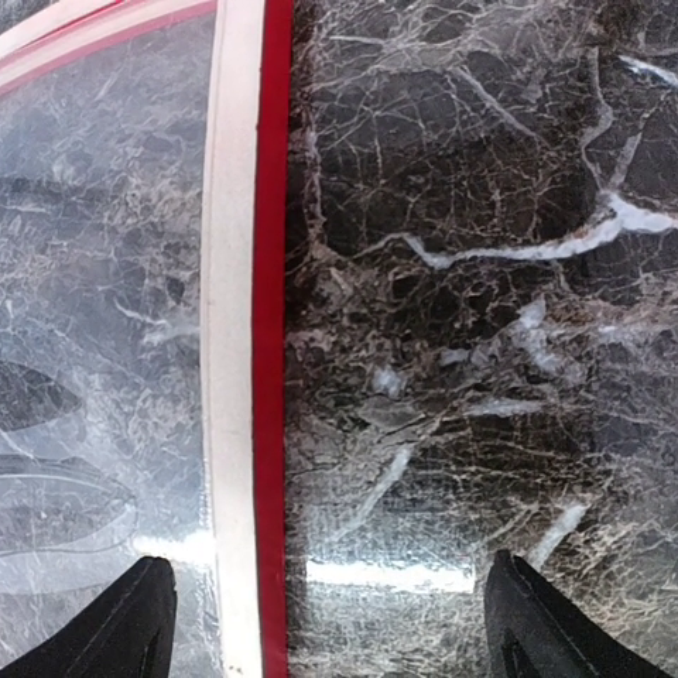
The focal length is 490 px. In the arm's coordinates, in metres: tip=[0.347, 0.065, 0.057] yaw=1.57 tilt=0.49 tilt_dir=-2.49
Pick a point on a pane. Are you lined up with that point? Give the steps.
Pane: pixel (48, 459)
Where the gripper would land: (378, 506)
Offset right in the image ≈ -0.143 m
Offset up in the image ≈ -0.005 m, after correcting for the viewing angle (in raw pixels, the point is above the landing spot)
Image right, in the arm's axes = (cos(yaw), sin(yaw)) = (cos(1.57), sin(1.57)) = (0.001, 1.000)
Image up, in the arm's axes = (-sin(yaw), cos(yaw)) = (-1.000, 0.001)
Move = offset right · image right + offset up · image up = -0.143 · (0.001, 1.000) + (-0.005) · (-1.000, 0.001) = (0.005, -0.143) m
Target = tip + move = (0.347, 0.065) + (0.005, -0.143) = (0.352, -0.078) m
Distance to move = √(0.005² + (-0.143)²) = 0.143 m
Lined up (within 0.02 m)? 0.143 ≥ 0.02, so no
